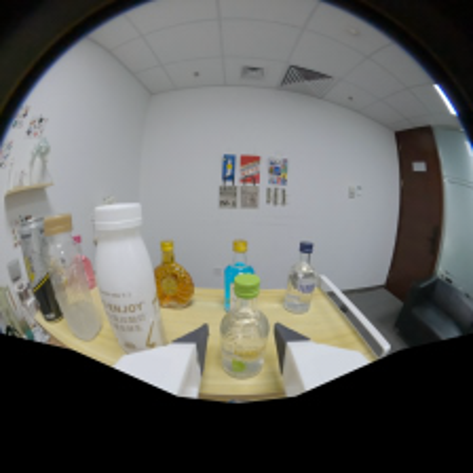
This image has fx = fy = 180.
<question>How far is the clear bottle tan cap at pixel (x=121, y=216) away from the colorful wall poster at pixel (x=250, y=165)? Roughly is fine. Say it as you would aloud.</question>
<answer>one thousand eight hundred fifty-five millimetres</answer>
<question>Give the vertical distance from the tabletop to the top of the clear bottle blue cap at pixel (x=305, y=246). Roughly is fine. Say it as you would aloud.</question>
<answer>one hundred one millimetres</answer>
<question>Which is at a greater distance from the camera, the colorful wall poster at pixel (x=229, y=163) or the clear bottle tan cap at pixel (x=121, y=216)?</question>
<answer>the colorful wall poster</answer>
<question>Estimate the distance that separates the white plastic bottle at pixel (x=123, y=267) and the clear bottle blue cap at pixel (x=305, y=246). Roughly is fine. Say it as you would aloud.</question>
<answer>two hundred one millimetres</answer>
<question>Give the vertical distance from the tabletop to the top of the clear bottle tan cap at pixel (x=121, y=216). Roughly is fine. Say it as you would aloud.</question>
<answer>one hundred forty-six millimetres</answer>
